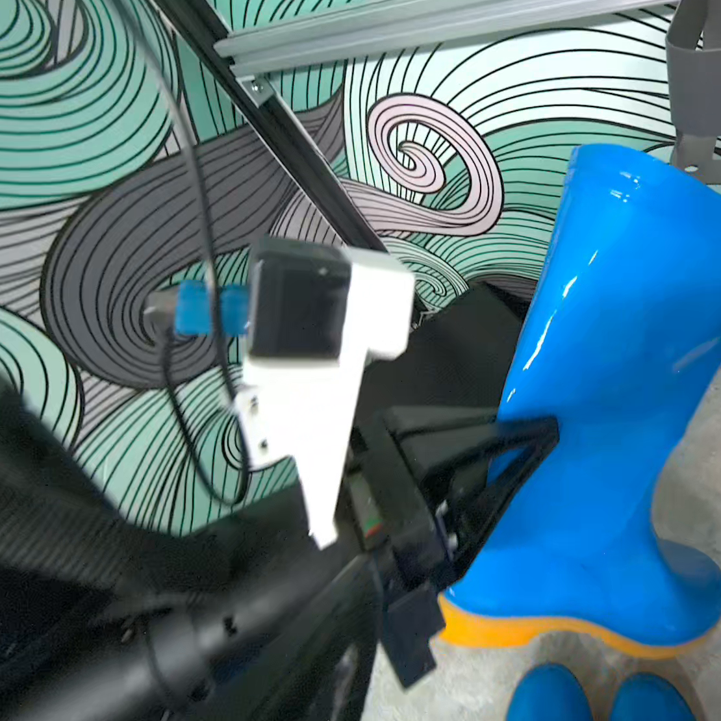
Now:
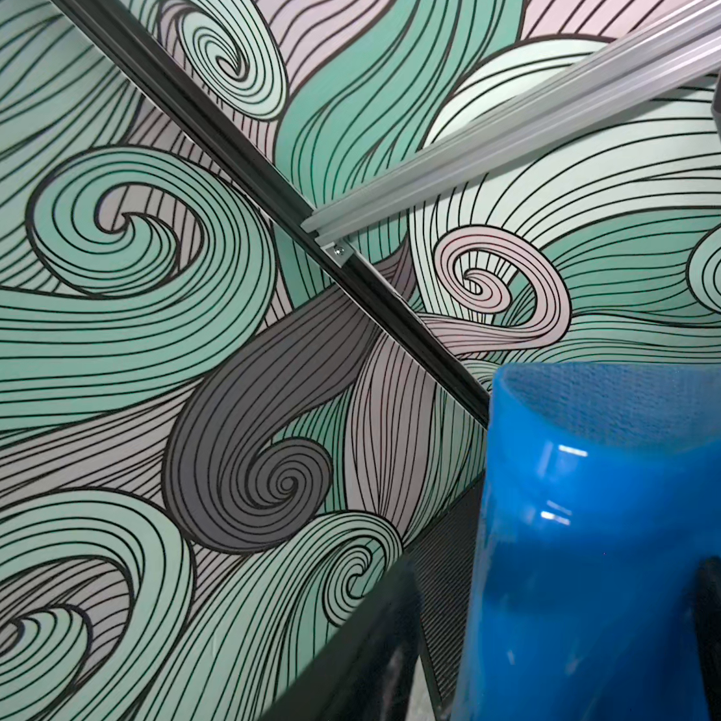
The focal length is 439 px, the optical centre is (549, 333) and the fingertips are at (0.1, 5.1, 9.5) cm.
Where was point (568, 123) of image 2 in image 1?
[533, 14]
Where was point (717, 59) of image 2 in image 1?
out of view
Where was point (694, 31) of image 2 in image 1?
out of view
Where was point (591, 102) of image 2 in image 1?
[558, 0]
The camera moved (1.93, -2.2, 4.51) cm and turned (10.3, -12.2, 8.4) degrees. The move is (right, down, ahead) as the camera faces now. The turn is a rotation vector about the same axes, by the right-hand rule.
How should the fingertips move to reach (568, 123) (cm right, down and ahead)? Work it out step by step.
Match in image 1: (533, 14)
Lens distortion: small, but non-square pixels can throw off triangulation
Depth ≈ 29.2 cm
Right of the camera ≈ 1.3 cm
Down from the camera ≈ -13.0 cm
Offset = (right, down, depth) - fingertips = (1.3, -13.0, 29.2) - (0.1, 5.1, 9.5) = (1.2, -18.1, 19.7) cm
Between the fingers? no
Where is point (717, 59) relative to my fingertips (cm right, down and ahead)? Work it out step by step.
Match in image 1: out of view, so can't triangulate
Depth ≈ 23.8 cm
Right of the camera ≈ 9.1 cm
Down from the camera ≈ -13.9 cm
Offset = (right, down, depth) - fingertips = (9.1, -13.9, 23.8) - (0.1, 5.1, 9.5) = (9.0, -19.0, 14.3) cm
Between the fingers? no
